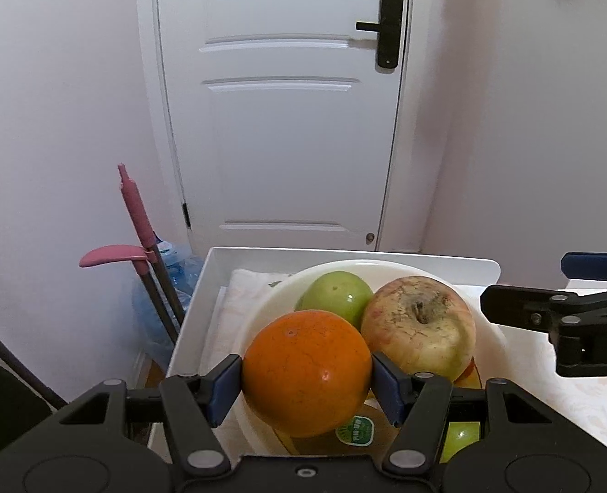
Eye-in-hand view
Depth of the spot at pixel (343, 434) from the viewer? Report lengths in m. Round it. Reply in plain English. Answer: About 0.16 meters.
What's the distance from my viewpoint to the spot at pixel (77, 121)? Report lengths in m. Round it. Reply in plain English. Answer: That's 0.66 meters.
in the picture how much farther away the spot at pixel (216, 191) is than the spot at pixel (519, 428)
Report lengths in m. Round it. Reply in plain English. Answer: 1.19 meters farther.
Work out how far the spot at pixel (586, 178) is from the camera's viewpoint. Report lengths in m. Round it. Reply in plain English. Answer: It's roughly 0.43 meters from the lens.
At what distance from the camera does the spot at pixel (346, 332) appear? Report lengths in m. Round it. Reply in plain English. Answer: Roughly 0.14 meters from the viewpoint.
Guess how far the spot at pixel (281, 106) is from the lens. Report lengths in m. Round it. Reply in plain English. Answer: Its depth is about 1.04 meters.
